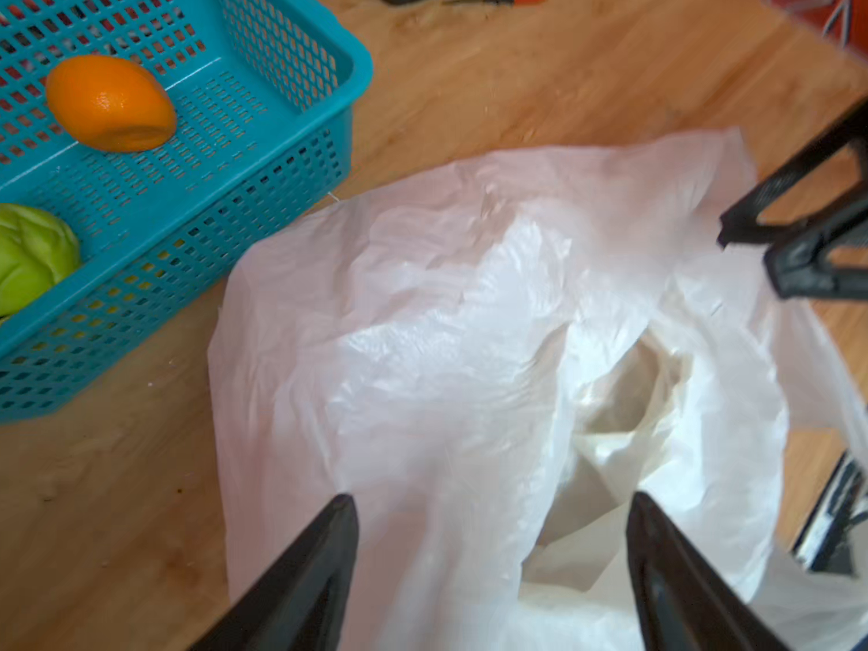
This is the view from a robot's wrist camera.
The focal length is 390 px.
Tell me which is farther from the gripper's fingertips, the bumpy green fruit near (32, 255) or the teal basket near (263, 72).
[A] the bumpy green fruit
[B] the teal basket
[B]
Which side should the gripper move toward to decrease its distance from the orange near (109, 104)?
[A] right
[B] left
[B]
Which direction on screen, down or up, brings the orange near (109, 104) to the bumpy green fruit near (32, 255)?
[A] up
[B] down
[B]
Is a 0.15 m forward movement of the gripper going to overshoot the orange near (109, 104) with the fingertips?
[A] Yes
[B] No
[B]
